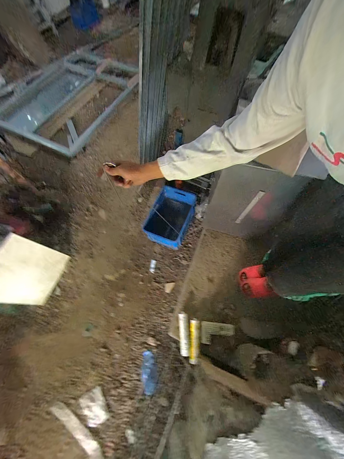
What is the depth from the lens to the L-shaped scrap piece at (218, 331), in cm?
99.8
